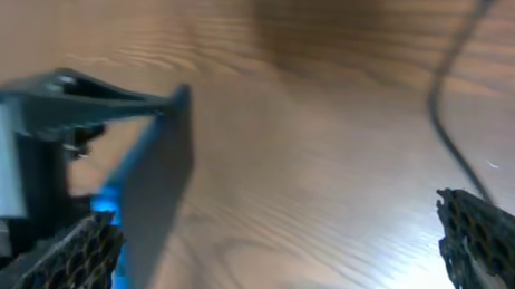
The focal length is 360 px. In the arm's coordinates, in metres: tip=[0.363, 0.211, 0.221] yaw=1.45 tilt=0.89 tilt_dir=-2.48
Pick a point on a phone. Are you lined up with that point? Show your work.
Phone: pixel (152, 182)
Where the gripper would land if it went straight down: (471, 186)
Error right in the picture ≈ -0.111 m
Error up in the picture ≈ 0.007 m
Picture right, in the arm's axes = (cos(yaw), sin(yaw)) = (cos(1.45), sin(1.45)) = (0.121, 0.993)
Picture up, in the arm's axes = (-sin(yaw), cos(yaw)) = (-0.993, 0.121)
Move = error right × picture right + error up × picture up = -0.111 × (0.121, 0.993) + 0.007 × (-0.993, 0.121) = (-0.020, -0.109) m
Target = tip + move = (0.363, 0.211) + (-0.020, -0.109) = (0.343, 0.102) m
Length of the move = √((-0.020)² + (-0.109)²) = 0.111 m
Lined up (within 0.02 m)? 0.111 ≥ 0.02, so no
